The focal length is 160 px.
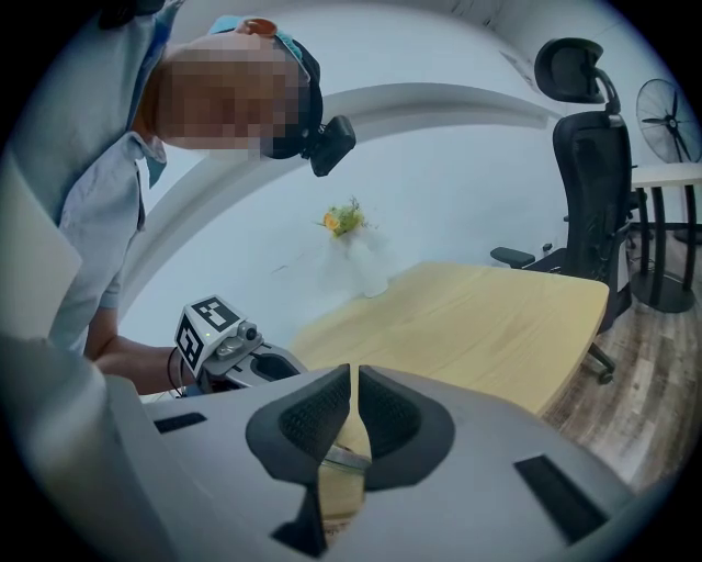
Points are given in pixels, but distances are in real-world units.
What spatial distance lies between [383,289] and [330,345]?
11.20 inches

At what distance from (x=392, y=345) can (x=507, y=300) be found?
23.4cm

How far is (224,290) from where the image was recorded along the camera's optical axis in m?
0.679

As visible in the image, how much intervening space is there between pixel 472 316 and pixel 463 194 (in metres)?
0.792

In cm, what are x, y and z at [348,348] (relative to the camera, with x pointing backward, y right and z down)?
(-37.6, -1.2, 16.1)

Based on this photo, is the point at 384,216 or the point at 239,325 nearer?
the point at 239,325

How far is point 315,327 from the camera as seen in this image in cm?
62.8

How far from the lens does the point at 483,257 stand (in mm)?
779

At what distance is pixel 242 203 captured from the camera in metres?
0.644

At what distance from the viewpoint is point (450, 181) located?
712 millimetres

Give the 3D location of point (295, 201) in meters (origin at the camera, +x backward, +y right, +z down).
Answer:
(-0.666, -0.254, -0.348)

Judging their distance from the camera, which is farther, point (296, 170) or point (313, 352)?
point (296, 170)

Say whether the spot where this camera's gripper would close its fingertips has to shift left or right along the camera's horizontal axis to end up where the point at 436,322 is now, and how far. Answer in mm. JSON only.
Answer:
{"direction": "right", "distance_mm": 170}

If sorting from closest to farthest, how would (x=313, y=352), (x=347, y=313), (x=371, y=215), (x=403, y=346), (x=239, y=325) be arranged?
(x=239, y=325) < (x=403, y=346) < (x=313, y=352) < (x=347, y=313) < (x=371, y=215)

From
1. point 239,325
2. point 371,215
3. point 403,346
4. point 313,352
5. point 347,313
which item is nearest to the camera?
point 239,325

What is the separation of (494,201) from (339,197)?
0.897 m

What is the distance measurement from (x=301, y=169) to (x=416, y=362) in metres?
0.828

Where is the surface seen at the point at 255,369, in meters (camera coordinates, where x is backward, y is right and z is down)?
(-0.178, -0.125, 0.113)

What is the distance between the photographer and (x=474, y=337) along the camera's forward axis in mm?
215

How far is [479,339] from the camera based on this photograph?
0.205 m

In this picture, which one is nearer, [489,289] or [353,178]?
[489,289]

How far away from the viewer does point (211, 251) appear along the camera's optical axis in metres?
0.653

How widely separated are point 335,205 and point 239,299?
24.29 inches

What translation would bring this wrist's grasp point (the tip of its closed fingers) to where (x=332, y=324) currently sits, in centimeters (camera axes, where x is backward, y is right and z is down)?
(-46.1, -6.5, 10.1)

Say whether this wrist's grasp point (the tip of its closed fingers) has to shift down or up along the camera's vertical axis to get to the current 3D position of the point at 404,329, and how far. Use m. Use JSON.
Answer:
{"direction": "down", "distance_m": 0.052}

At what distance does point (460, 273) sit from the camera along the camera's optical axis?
0.429m

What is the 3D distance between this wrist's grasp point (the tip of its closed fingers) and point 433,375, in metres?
0.168
